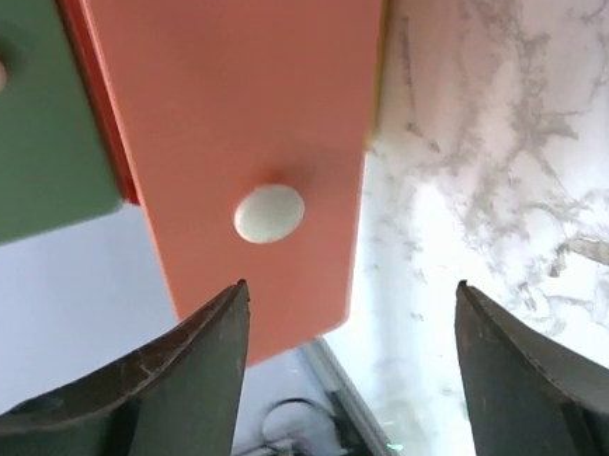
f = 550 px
[INFO] pixel column 389, row 453 distance from viewpoint: 49.3 cm.
[INFO] pixel column 296, row 75 camera range: 14.3 cm.
[INFO] camera range to pixel column 566, row 366: 8.6 cm.
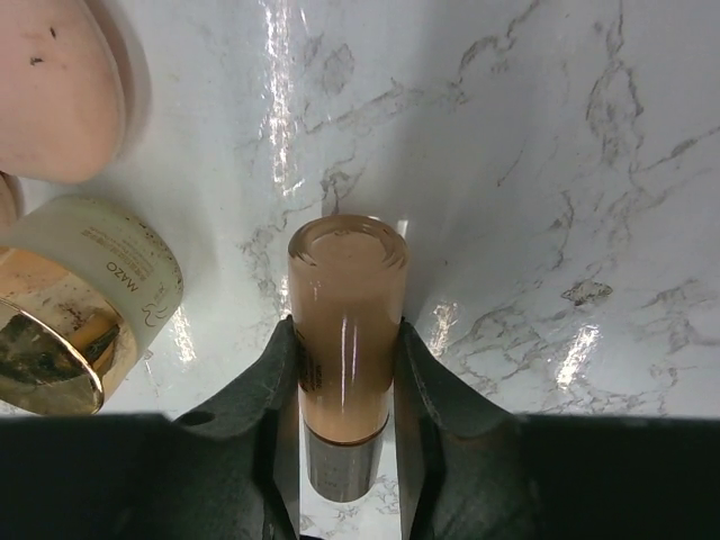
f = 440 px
[INFO] pixel column 295, row 161 distance from viewpoint: 12.1 cm.
[INFO] pixel column 511, row 332 camera range: 14.4 cm.
[INFO] camera range to pixel column 575, row 423: 3.4 cm.
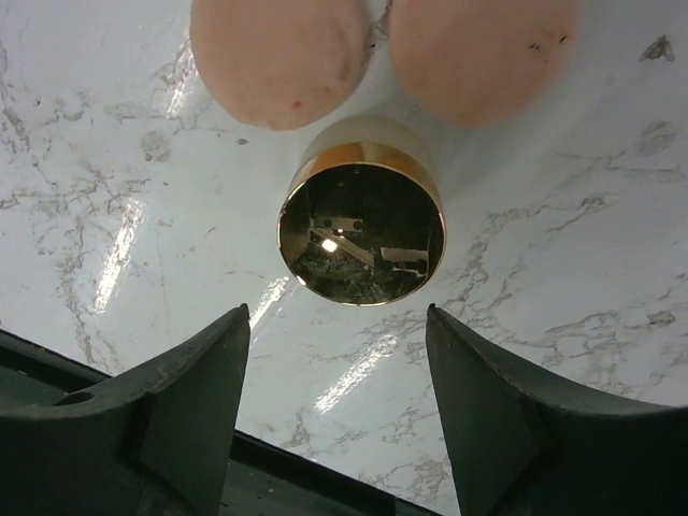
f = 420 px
[INFO] pixel column 124, row 303 distance from viewpoint: 22.9 cm.
[INFO] pixel column 536, row 77 camera range: 13.3 cm.
[INFO] camera range to pixel column 24, row 472: 4.9 cm.
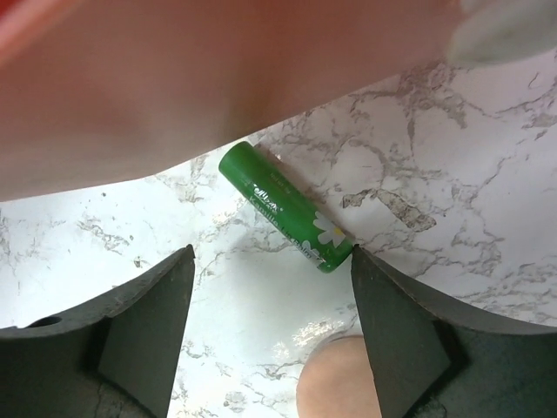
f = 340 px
[INFO] pixel column 185, row 400 distance from viewpoint: 19.6 cm.
[INFO] pixel column 213, row 173 camera range: 17.4 cm.
[INFO] camera range to pixel column 358, row 90: 14.6 cm.
